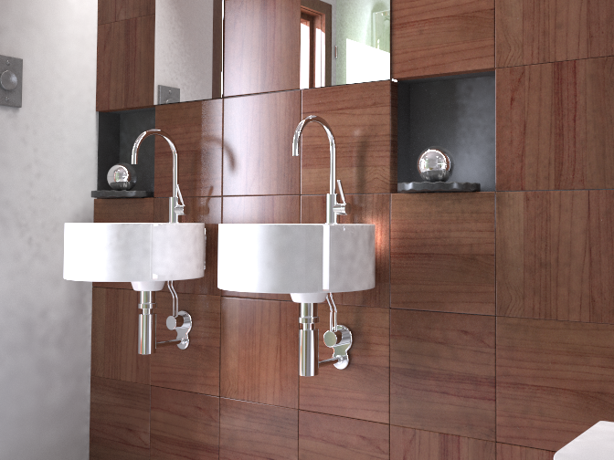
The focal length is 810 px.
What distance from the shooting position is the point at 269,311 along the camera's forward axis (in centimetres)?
250

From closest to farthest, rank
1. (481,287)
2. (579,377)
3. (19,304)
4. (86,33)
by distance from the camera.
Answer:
(579,377) < (481,287) < (19,304) < (86,33)

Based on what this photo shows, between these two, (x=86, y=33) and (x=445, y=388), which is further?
(x=86, y=33)

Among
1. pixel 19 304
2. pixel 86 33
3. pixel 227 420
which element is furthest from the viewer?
pixel 86 33

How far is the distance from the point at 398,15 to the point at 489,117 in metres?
0.38

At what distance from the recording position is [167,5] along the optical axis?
2.77 metres

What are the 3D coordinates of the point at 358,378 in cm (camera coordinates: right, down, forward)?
(15, 42, 230)

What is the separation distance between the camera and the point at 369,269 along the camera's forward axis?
6.83 ft

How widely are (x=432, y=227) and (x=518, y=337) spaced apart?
0.37 m

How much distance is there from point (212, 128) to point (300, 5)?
19.8 inches

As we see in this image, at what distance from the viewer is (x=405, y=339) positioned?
2210 millimetres

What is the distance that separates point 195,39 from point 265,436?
129 cm

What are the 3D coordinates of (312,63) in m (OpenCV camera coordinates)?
(0.01, -0.50, 2.39)

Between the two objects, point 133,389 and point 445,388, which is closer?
point 445,388

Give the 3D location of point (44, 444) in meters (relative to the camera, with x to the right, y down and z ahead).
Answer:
(-0.88, 0.73, 2.87)

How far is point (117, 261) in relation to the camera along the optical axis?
2351mm

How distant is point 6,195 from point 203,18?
865mm

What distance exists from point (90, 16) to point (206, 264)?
1.05m

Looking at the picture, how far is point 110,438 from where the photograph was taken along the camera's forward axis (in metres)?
2.95

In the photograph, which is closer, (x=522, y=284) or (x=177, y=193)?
(x=522, y=284)

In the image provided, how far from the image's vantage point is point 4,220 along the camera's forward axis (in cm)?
273

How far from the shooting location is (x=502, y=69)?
2.03m

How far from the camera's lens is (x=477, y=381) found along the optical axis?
208cm
